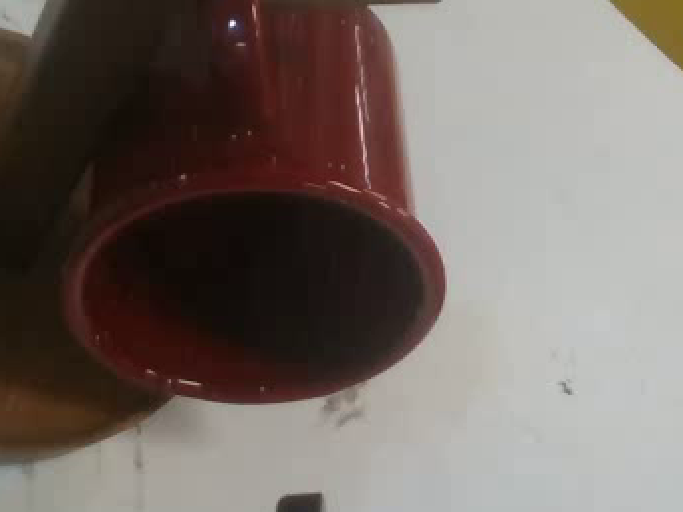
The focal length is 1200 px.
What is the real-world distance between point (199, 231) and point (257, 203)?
0.85 inches

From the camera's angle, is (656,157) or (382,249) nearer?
(382,249)

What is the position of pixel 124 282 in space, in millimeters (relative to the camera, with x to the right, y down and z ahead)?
(-63, 8, 348)

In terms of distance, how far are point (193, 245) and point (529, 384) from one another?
0.521 feet

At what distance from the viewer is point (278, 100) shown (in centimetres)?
29.9

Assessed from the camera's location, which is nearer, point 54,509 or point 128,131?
point 128,131

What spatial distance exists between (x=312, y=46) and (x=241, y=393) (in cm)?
10.1

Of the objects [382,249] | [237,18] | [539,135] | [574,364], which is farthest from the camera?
[539,135]

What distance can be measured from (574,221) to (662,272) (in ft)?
0.17

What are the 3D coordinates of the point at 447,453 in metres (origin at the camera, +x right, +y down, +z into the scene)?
(0.039, 0.072, 0.434)

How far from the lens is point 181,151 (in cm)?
29.0

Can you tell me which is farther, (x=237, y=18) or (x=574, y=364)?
(x=574, y=364)

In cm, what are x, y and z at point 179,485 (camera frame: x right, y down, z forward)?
(-5.1, 7.2, 37.5)

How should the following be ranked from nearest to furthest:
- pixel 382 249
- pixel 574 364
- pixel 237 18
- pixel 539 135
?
pixel 237 18, pixel 382 249, pixel 574 364, pixel 539 135

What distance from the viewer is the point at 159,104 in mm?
306

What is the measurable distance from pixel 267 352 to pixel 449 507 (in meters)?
0.11

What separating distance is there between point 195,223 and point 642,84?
1.025ft

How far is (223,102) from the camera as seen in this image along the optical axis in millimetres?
294

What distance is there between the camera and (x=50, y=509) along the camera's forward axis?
1.151 feet

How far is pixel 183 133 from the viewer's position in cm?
29.4

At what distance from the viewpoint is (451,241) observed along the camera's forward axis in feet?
1.61

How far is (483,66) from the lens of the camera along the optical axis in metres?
0.56

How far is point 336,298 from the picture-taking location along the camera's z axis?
0.37 meters
